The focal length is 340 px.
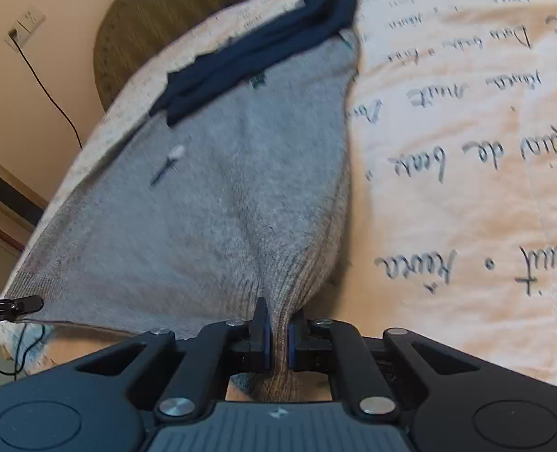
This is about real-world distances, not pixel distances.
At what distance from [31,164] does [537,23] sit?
1.420 meters

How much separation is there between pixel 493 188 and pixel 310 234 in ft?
0.335

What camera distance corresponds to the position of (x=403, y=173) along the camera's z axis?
0.195m

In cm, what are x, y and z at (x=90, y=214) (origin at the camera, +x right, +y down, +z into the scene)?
(-29.4, -1.8, 47.5)

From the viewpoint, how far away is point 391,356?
81 millimetres

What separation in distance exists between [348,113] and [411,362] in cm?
23.1

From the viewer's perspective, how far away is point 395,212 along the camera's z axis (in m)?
0.185

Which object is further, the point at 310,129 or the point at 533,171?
the point at 310,129

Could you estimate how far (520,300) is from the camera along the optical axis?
12.2 cm

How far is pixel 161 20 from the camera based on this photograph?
1.039m

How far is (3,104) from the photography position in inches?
34.95

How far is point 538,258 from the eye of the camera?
0.124 metres

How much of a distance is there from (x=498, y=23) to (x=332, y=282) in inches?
10.38

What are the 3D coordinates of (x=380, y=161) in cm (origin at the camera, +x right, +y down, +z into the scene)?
(6.6, -4.2, 21.3)

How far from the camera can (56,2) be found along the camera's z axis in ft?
2.793

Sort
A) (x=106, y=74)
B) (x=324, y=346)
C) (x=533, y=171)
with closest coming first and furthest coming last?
(x=324, y=346) < (x=533, y=171) < (x=106, y=74)

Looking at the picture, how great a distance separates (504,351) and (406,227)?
0.085m

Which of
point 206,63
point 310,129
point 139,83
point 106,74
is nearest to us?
point 310,129

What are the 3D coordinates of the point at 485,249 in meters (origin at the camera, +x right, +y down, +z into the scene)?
(0.100, 0.011, 0.143)

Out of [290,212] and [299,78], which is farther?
[299,78]

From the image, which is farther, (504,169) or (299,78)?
(299,78)

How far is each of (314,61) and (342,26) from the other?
66 millimetres

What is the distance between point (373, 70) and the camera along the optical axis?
0.907 ft
